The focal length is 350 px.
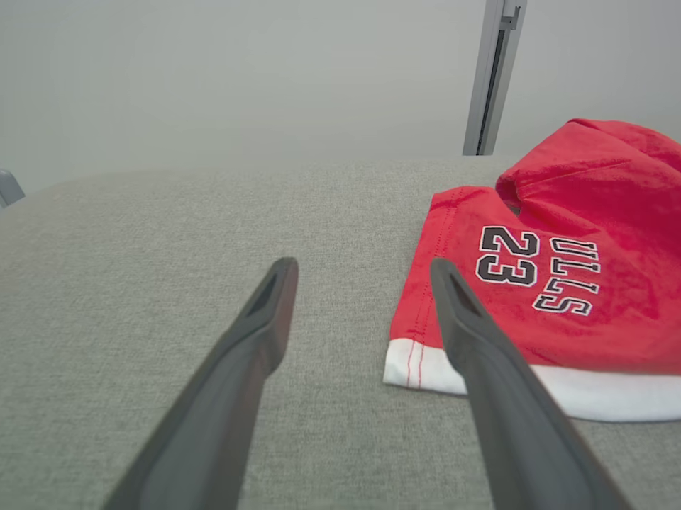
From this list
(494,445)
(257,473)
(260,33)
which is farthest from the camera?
(260,33)

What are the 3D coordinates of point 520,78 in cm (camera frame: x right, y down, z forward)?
(32.9, -32.6, 59.3)

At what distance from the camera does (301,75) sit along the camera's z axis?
0.61m

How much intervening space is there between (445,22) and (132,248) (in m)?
0.58

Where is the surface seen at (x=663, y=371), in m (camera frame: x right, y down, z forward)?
(0.150, 0.055, 0.144)

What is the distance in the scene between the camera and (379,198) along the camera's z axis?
0.984 feet

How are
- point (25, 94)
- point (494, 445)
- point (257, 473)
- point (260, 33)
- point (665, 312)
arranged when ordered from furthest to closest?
1. point (25, 94)
2. point (260, 33)
3. point (665, 312)
4. point (257, 473)
5. point (494, 445)

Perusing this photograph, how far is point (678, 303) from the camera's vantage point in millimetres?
169

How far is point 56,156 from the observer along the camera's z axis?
0.74 meters

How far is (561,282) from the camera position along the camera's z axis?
0.577 ft

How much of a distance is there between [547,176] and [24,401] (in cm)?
33.0

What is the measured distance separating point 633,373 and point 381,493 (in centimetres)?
12.6

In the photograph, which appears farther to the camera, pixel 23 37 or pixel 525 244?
pixel 23 37

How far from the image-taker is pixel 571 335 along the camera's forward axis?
0.523 ft

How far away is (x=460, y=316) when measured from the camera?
79mm

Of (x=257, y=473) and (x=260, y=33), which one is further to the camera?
(x=260, y=33)

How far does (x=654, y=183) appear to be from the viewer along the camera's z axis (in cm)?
19.0

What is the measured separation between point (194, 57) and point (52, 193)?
0.36m

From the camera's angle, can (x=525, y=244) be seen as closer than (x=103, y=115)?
Yes

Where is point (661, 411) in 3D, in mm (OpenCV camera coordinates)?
(142, 71, 138)

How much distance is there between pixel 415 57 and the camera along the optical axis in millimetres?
585

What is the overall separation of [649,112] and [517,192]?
63.9 centimetres

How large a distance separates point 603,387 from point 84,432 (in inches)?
9.24
